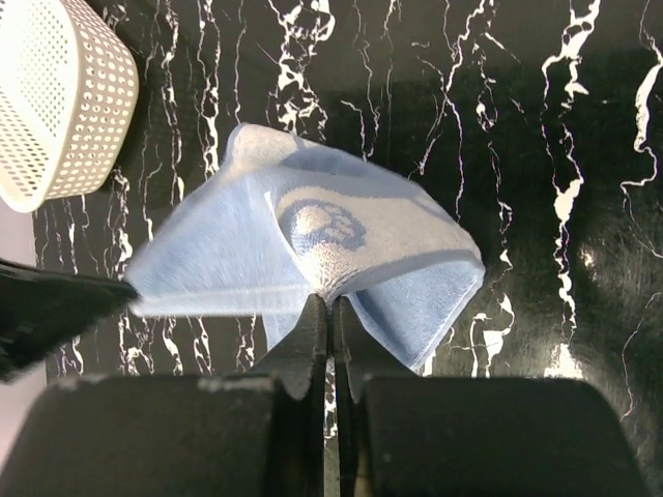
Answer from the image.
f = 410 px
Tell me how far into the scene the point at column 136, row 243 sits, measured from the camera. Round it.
0.50 m
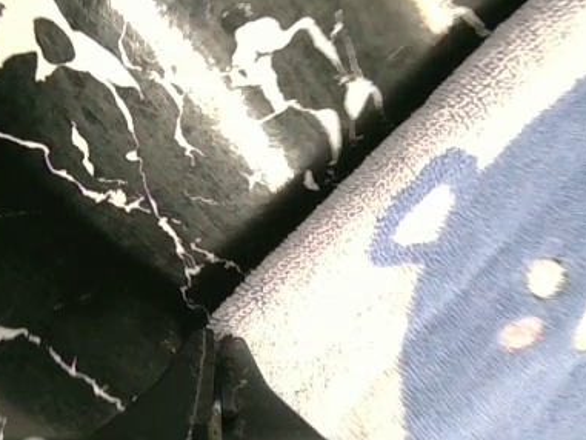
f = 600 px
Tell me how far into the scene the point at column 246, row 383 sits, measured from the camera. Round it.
0.11 m
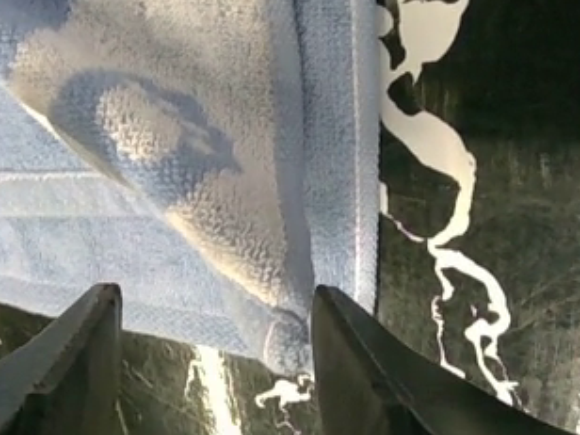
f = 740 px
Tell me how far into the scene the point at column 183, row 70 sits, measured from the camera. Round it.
0.18 m
